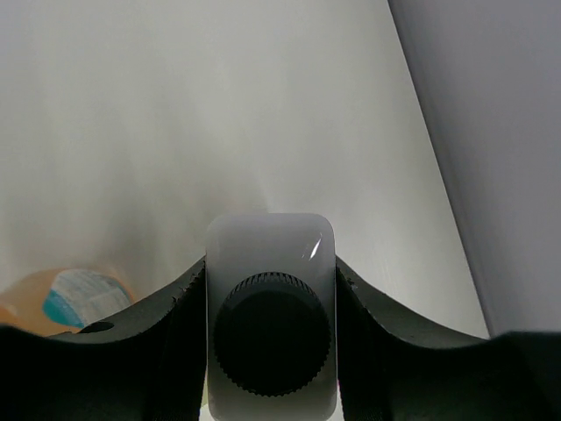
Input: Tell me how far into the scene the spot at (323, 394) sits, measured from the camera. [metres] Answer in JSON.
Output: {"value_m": 0.116}
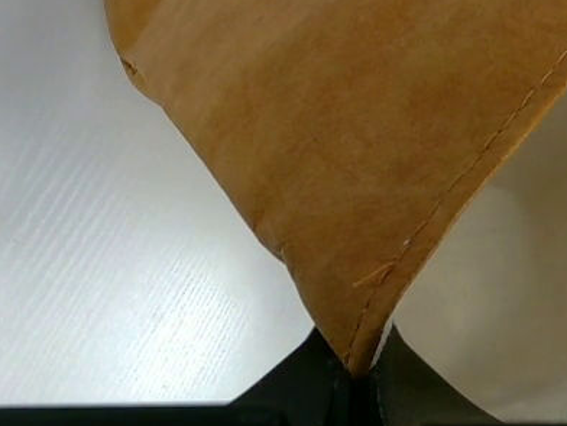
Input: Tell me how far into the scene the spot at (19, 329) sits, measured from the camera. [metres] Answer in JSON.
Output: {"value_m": 0.335}
